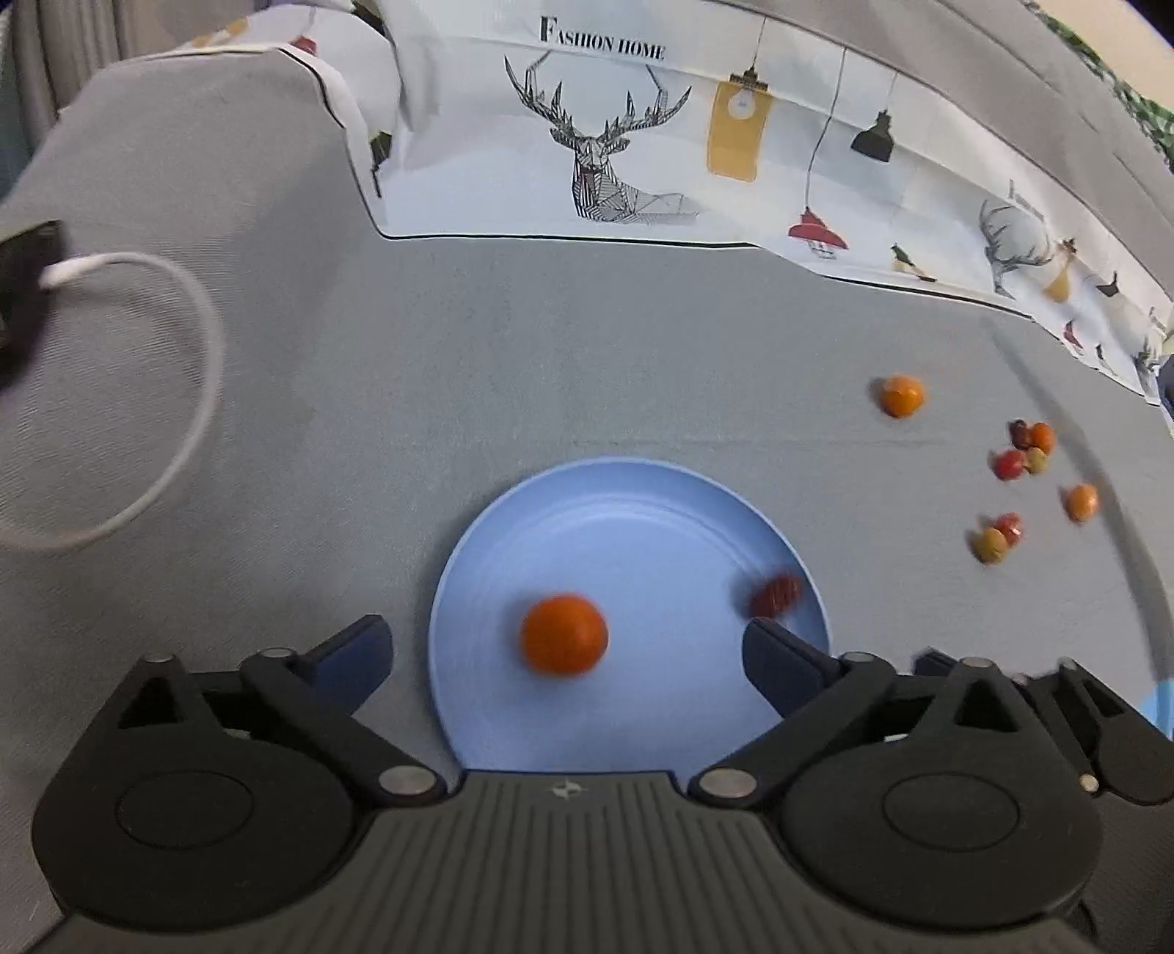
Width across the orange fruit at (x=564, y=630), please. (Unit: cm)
roughly 3.8 cm
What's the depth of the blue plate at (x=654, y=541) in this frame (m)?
roughly 0.284 m
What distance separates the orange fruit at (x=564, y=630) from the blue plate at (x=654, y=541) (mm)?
roughly 79 mm
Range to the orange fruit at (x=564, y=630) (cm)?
roughly 23.0 cm
